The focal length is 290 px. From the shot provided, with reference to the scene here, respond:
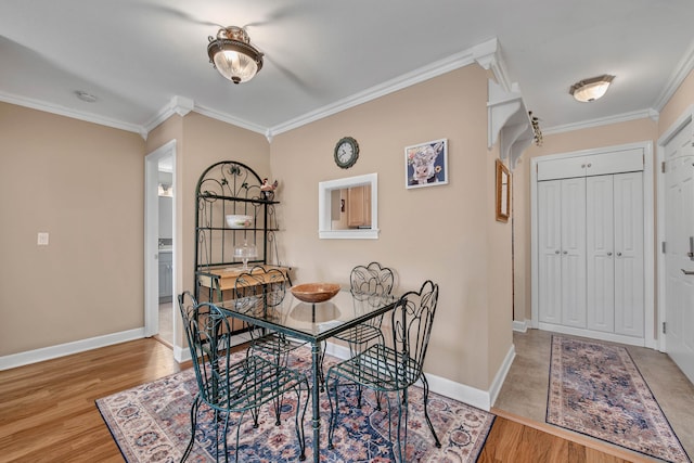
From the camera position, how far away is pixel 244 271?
296cm

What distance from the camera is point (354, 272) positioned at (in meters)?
2.78

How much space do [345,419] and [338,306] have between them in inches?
28.3

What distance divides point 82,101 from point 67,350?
8.22 feet

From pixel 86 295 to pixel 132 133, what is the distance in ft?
6.19

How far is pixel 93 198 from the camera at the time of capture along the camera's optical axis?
3.20 meters

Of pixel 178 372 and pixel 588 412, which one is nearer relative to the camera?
pixel 588 412

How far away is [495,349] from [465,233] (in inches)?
36.0

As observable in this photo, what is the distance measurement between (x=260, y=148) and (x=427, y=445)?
3.31 m

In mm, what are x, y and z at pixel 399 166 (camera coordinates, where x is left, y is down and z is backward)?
(-443, -548, -2469)

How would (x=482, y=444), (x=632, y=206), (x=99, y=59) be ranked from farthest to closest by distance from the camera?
(x=632, y=206)
(x=99, y=59)
(x=482, y=444)

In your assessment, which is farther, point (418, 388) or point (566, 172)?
point (566, 172)

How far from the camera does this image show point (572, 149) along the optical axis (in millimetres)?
3480

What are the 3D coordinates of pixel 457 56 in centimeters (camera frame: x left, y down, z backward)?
(-80, -126, -212)

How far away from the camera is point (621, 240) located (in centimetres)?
324

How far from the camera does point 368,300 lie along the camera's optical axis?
6.93 ft

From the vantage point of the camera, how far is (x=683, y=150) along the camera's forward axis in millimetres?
2480

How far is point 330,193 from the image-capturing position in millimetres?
3127

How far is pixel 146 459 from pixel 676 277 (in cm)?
429

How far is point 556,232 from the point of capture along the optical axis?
358 cm

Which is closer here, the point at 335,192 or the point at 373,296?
the point at 373,296

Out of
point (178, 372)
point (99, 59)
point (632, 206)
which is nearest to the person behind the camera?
point (99, 59)

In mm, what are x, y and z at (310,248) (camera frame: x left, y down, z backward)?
(394, 188, -3178)
